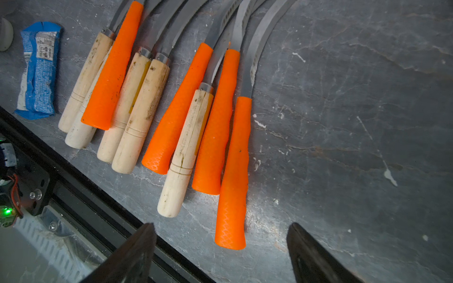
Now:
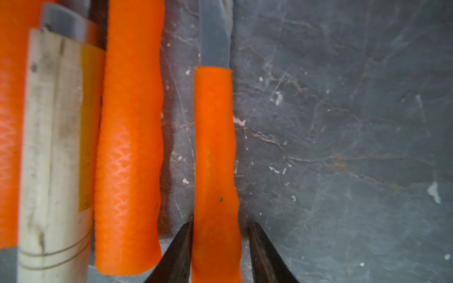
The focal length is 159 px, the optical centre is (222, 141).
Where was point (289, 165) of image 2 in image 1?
[289, 150]
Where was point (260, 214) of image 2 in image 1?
[274, 178]
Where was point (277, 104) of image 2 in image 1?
[281, 118]
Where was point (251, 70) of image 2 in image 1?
[268, 104]
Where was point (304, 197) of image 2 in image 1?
[299, 170]
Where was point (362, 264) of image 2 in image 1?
[349, 230]
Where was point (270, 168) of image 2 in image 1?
[279, 150]
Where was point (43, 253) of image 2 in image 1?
[181, 166]
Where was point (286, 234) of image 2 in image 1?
[290, 195]
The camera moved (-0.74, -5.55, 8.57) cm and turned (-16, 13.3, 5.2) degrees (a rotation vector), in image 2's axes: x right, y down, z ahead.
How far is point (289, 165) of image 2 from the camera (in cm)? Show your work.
Same point in image 1: (289, 150)
Lens distortion: small
With the camera's turn undone = (289, 150) rotated by (16, -13.3, -5.2) degrees = (248, 101)
Parallax in y = 101 - 165 = -64 px
Pixels from centre = 101 - 141 = -40 px
Depth = (focal length * move down - pixels from centre * move ahead) / parallax = (159 * (-5.55) - (-40) * 8.57) / (-64) = (-882.45 - (-342.8)) / (-64) = -539.65 / (-64) = 8.4 cm
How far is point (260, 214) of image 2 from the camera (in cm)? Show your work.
Same point in image 1: (274, 178)
Lens distortion: small, but non-square pixels can throw off triangulation
Estimated depth ~ 9.4 cm
